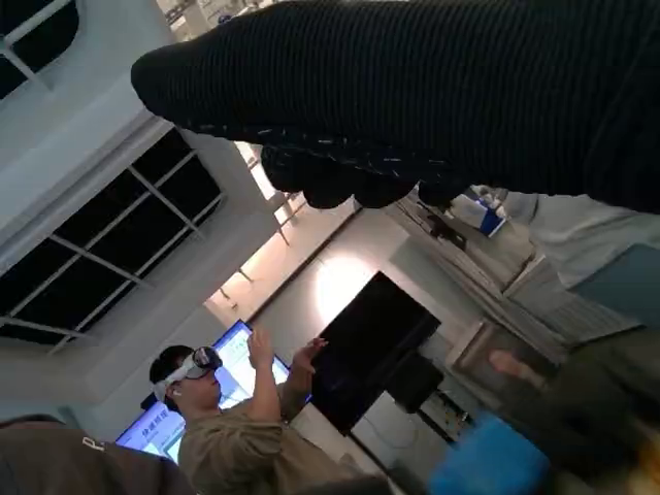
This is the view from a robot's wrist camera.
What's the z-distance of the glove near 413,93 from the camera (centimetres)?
6.4 centimetres
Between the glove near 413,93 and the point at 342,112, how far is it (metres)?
0.012 metres
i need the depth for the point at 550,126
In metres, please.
0.057 metres
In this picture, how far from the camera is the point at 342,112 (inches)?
2.7 inches
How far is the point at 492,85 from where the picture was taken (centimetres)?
5.8 centimetres
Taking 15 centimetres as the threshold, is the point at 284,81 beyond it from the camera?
no
